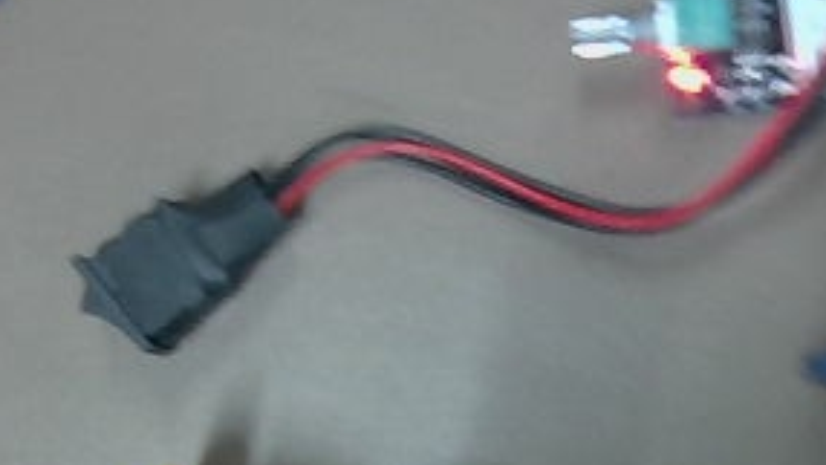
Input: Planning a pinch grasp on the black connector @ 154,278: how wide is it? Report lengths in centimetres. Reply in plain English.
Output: Edge to edge, the black connector @ 154,278 spans 2.0 cm.
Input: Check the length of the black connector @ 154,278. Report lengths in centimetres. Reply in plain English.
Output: The estimated length of the black connector @ 154,278 is 3.6 cm.
